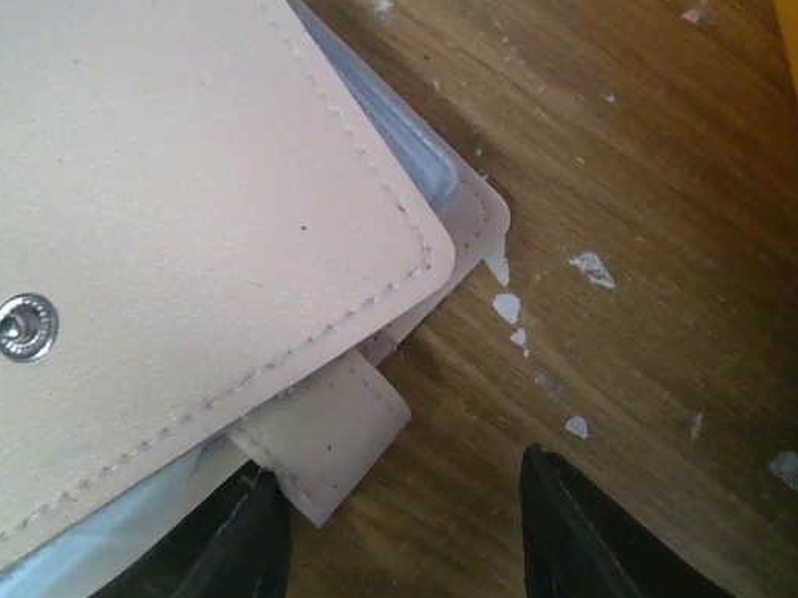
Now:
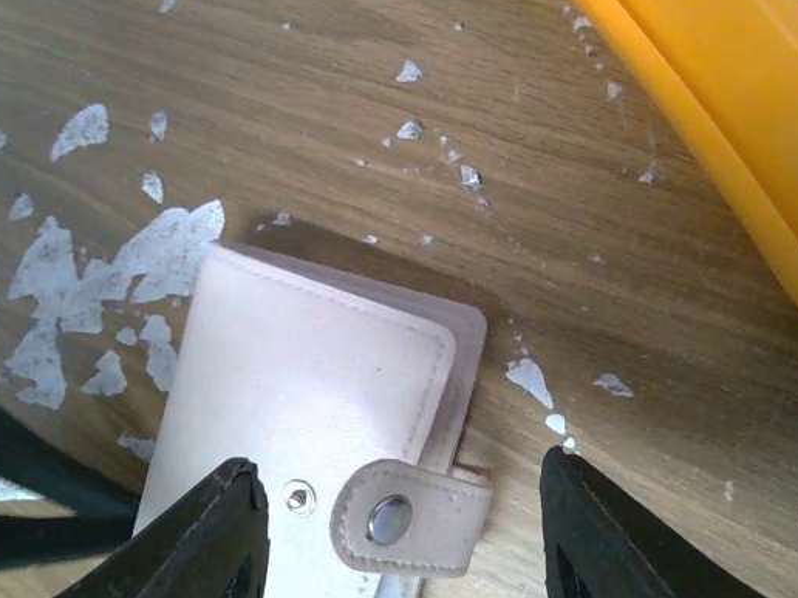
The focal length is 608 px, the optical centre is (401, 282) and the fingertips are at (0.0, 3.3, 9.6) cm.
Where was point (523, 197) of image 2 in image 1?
out of view
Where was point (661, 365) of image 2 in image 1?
[656, 255]
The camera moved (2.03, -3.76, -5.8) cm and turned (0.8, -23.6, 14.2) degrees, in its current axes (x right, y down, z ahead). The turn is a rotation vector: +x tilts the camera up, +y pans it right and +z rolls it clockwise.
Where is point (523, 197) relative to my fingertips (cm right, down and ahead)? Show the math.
Same point in image 1: out of view, so can't triangulate
Estimated depth ≈ 14.7 cm
Right of the camera = (x − centre x) × depth / focal length = (523 − 401) × 14.7 / 608 = 2.9 cm
Down from the camera = (y − centre y) × depth / focal length = (197 − 282) × 14.7 / 608 = -2.1 cm
Offset = (right, down, depth) − fingertips = (2.9, -2.1, 14.7) − (0.0, 3.3, 9.6) = (2.9, -5.4, 5.1) cm
Would the fingertips close on that exact spot? no
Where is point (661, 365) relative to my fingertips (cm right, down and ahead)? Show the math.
Same point in image 1: (656, 255)
Lens distortion: small
With the camera's turn undone = (656, 255) rotated by (-0.8, 23.6, -14.2) degrees = (1013, 136)
Disparity in x = 1013 − 661 = 352 px
Pixels from centre = 1013 − 401 = 612 px
Depth = (focal length × move right − pixels from centre × move ahead) / disparity = (608 × 2.03 − 612 × (-5.8)) / 352 = (1234.24 − (-3549.6)) / 352 = 4783.84 / 352 = 13.6 cm
Right of the camera = (x − centre x) × depth / focal length = (661 − 401) × 13.6 / 608 = 5.8 cm
Down from the camera = (y − centre y) × depth / focal length = (365 − 282) × 13.6 / 608 = 1.9 cm
Offset = (right, down, depth) − fingertips = (5.8, 1.9, 13.6) − (0.0, 3.3, 9.6) = (5.8, -1.4, 4.0) cm
Would the fingertips close on that exact spot? no
